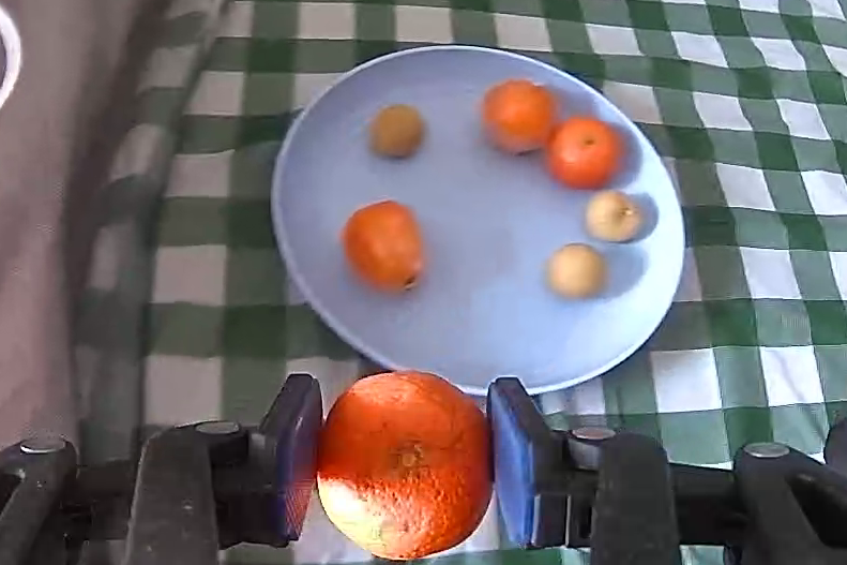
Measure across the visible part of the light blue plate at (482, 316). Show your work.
Physical size: about 19.3 cm
Opposite edges: (279, 157), (678, 281)
Size in the image = sqrt((678 - 279)^2 + (281 - 157)^2) = 418 px
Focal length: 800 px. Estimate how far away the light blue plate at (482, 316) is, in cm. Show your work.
Depth = focal length * physical size / size in the image = 800 * 19.3 / 418 = 36.9 cm
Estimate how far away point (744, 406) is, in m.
0.34
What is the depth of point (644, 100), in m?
0.45
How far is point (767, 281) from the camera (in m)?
0.38
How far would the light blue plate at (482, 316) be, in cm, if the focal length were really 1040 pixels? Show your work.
Depth = focal length * physical size / size in the image = 1040 * 19.3 / 418 = 48.0 cm
